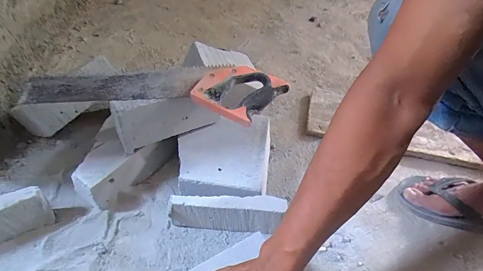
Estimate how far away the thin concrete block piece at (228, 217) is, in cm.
51.9
